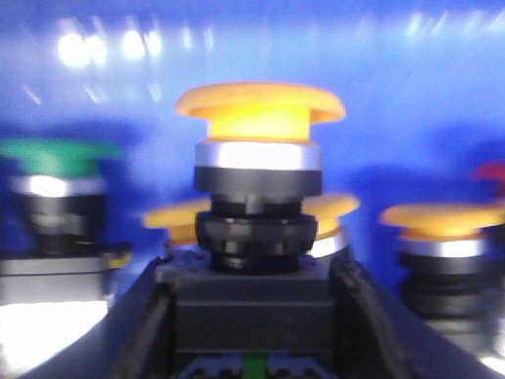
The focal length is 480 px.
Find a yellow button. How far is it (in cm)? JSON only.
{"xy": [427, 221], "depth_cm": 17.0}
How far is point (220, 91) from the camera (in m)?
0.10
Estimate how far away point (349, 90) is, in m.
0.20
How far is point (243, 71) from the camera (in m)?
0.20
